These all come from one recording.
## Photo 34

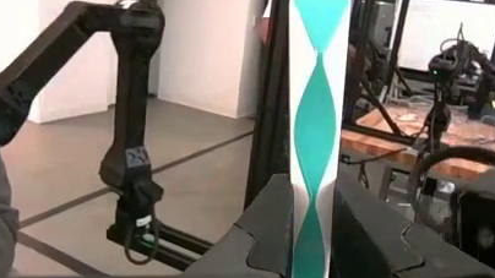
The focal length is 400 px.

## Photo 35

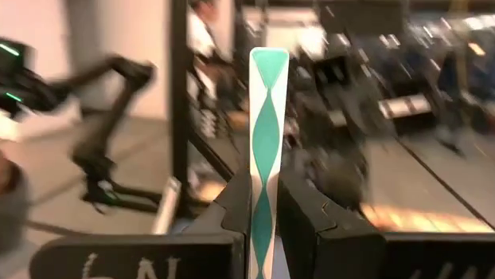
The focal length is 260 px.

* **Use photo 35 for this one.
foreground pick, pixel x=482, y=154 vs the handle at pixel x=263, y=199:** the handle at pixel x=263, y=199
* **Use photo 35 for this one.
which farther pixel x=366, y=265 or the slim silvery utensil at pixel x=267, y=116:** the slim silvery utensil at pixel x=267, y=116
